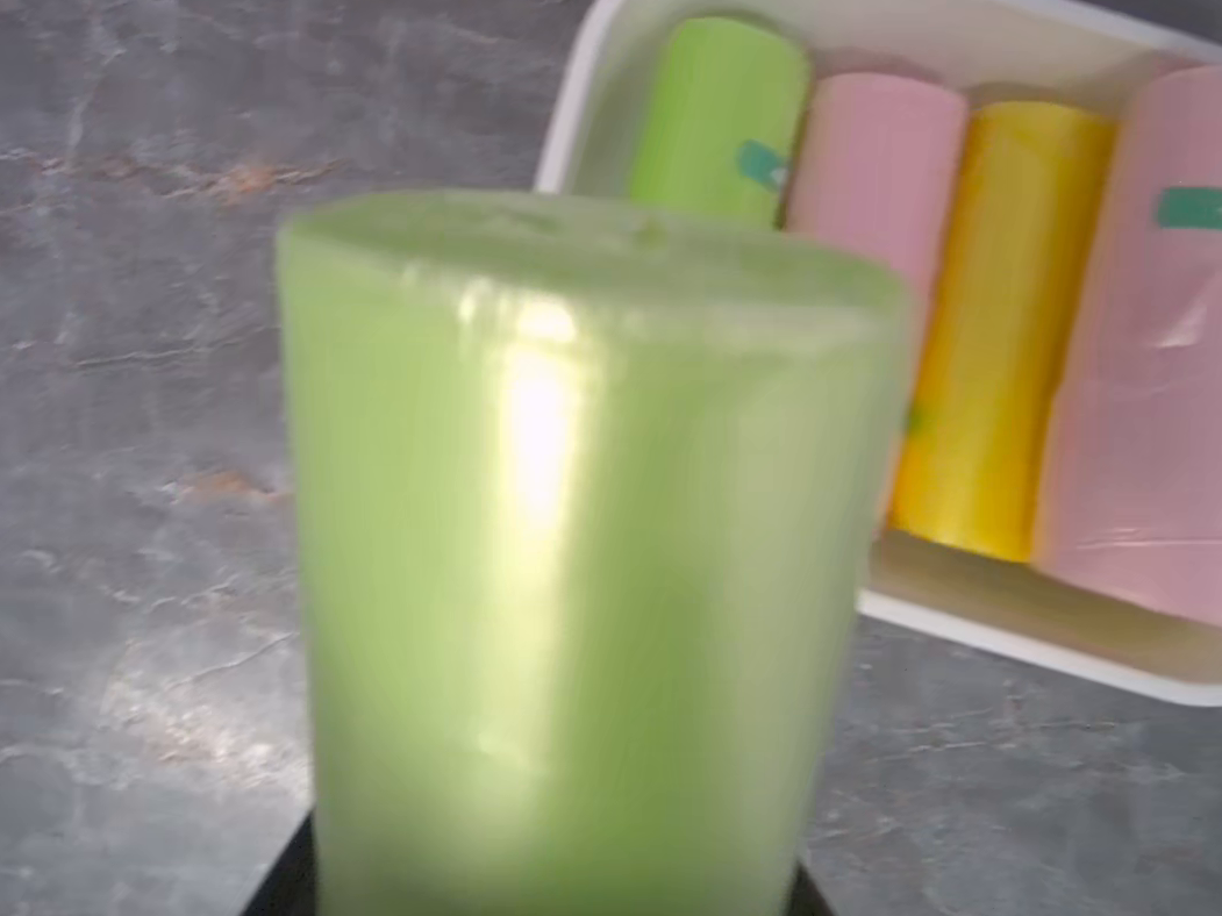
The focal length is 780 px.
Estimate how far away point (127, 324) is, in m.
0.272
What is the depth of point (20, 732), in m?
0.269
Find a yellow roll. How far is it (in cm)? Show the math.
Position in the image: (1034, 163)
Edges: (956, 547), (1046, 102)
Span in pixels = √((1046 - 956)² + (547 - 102)²) = 454 px
Real span ≈ 12.7 cm
Depth = focal length · real span / span in pixels = 780 · 12.7 / 454 = 21.8 cm
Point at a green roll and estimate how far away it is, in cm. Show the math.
Position in the image: (731, 85)
Edges: (648, 101), (795, 138)
Span in pixels = √((795 - 648)² + (138 - 101)²) = 152 px
Real span ≈ 4.5 cm
Depth = focal length · real span / span in pixels = 780 · 4.5 / 152 = 23.1 cm
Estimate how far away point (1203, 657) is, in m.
0.219
